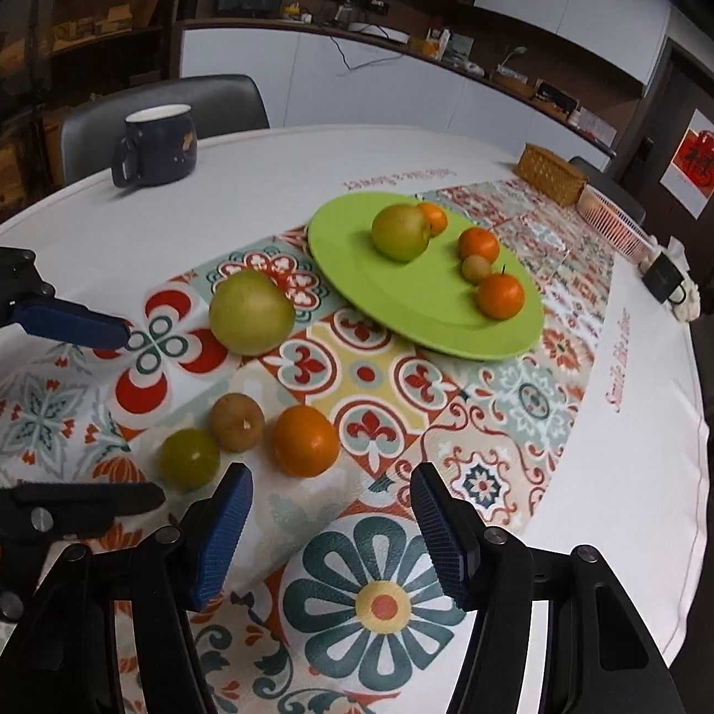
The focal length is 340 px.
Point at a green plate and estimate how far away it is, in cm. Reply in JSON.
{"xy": [422, 298], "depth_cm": 25.2}
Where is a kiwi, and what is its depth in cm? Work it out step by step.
Pixel: (236, 422)
Opposite edges: (220, 397), (253, 447)
Size in pixels = √((253 - 220)² + (447 - 397)²) = 60 px
True size ≈ 2.8 cm
Distance = focal length · true size / size in pixels = 340 · 2.8 / 60 = 15.9 cm
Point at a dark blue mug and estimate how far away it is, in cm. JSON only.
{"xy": [156, 152], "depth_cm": 26.4}
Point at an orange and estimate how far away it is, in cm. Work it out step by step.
Pixel: (303, 435)
Opposite edges: (293, 406), (316, 475)
Size in pixels = √((316 - 293)² + (475 - 406)²) = 73 px
True size ≈ 3.4 cm
Distance = focal length · true size / size in pixels = 340 · 3.4 / 73 = 15.8 cm
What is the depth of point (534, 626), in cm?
13.2
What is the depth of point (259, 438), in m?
0.158
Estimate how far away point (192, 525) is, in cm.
8.3
